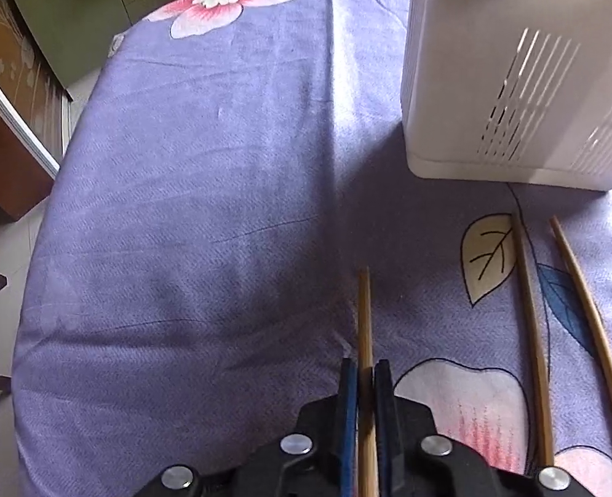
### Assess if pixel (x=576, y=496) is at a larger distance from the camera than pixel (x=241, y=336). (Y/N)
N

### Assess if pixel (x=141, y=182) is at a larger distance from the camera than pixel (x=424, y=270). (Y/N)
Y

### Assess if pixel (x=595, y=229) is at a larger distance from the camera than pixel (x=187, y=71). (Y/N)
N

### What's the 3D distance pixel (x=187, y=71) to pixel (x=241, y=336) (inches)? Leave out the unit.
7.8

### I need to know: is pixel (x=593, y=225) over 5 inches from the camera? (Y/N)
Y

